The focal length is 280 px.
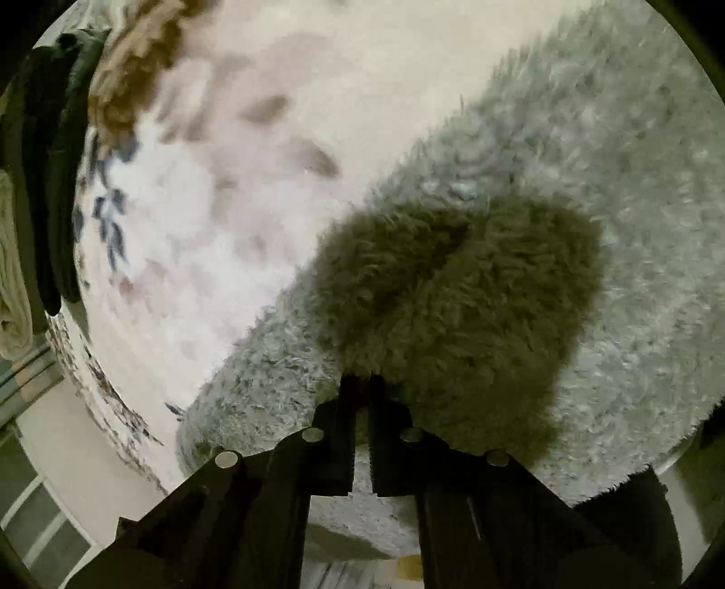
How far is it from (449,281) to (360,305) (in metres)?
0.035

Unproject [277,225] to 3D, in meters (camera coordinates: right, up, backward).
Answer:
(-0.033, 0.032, -0.102)

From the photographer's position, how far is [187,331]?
0.473 feet

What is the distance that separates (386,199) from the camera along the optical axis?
0.287ft

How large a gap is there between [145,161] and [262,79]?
0.289ft

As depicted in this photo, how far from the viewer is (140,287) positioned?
0.478ft

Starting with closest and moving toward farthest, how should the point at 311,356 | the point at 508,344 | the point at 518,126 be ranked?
the point at 518,126 < the point at 508,344 < the point at 311,356

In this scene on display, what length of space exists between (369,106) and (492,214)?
0.054 m

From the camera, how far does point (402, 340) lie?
4.10 inches

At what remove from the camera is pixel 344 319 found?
4.32 inches

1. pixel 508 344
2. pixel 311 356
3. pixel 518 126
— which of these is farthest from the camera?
pixel 311 356

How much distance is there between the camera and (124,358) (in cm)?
19.5

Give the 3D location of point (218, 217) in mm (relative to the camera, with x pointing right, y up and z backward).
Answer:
(-64, 40, -108)

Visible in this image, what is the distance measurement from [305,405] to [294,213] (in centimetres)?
8.8

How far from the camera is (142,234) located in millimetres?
127

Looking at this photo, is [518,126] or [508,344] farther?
[508,344]

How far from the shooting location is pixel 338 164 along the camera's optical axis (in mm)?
87

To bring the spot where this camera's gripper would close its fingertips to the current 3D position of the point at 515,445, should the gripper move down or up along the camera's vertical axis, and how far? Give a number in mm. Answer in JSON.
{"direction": "down", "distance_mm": 25}

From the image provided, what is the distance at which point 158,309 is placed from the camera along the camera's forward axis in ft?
0.481

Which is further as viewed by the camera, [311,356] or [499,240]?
[311,356]

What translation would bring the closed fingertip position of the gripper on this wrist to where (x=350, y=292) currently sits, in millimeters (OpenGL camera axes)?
(-5, 43, 25)

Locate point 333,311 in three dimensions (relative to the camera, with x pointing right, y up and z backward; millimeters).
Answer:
(-11, -1, -109)

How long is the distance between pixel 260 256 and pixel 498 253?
3.57 inches

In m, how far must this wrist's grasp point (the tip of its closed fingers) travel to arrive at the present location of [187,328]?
0.108

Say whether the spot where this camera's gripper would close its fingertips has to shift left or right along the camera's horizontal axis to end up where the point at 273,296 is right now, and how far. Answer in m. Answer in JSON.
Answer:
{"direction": "left", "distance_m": 0.038}

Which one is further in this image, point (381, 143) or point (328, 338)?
point (328, 338)

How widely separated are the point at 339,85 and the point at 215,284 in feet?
0.339
